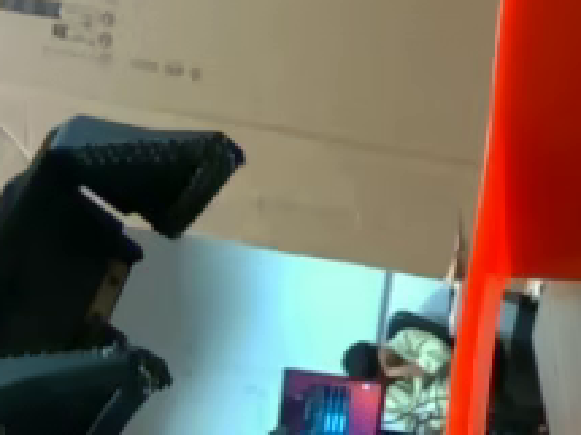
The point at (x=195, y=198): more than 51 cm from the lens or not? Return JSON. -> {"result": false}
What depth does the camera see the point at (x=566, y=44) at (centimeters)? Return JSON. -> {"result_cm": 8.8}
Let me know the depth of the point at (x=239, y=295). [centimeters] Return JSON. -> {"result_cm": 359.4}
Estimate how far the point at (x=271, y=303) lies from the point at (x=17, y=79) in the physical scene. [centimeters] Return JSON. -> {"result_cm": 256.7}
